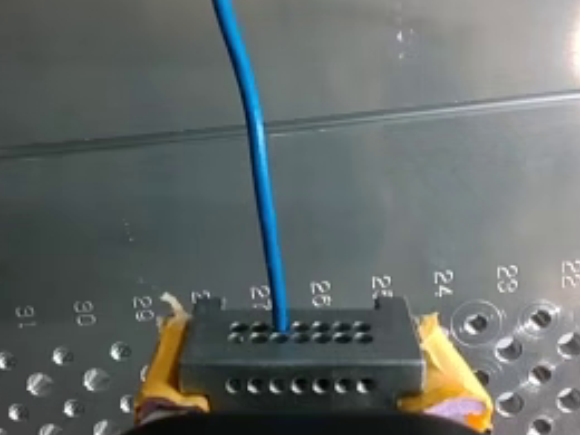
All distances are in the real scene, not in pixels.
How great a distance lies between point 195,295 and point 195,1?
9.2cm

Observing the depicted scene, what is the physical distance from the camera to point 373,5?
0.199 m

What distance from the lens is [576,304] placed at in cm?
21.8

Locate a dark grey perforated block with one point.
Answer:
(304,346)

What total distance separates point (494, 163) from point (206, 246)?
0.094 meters

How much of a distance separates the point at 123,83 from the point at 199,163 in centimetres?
3.3

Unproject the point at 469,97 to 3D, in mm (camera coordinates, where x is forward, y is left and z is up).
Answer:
(204, -54, 36)

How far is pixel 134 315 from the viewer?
0.226 meters

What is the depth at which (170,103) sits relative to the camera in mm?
208

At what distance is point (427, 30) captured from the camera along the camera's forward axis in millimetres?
200

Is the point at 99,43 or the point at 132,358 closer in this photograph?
the point at 99,43

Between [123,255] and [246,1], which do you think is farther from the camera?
[123,255]

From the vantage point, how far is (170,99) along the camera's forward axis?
8.18 inches

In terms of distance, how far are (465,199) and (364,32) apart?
0.197 ft

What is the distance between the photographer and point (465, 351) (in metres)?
0.224

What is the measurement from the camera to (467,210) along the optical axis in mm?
212

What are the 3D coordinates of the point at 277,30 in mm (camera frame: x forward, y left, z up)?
(201, 4, 55)
